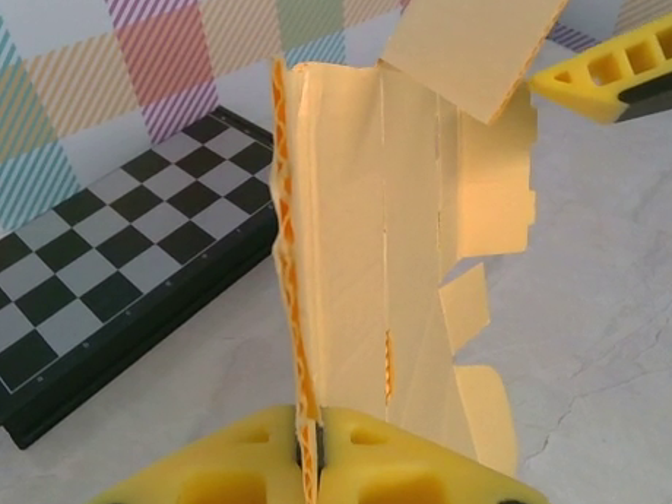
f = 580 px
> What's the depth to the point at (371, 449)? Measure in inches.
3 inches.
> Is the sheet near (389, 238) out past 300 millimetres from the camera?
No.
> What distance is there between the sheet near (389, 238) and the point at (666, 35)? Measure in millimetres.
145 millimetres.
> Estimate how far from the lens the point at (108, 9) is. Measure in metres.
0.51 metres.
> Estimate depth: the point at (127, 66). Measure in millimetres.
550 millimetres.
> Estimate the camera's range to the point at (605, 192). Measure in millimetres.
585 millimetres.
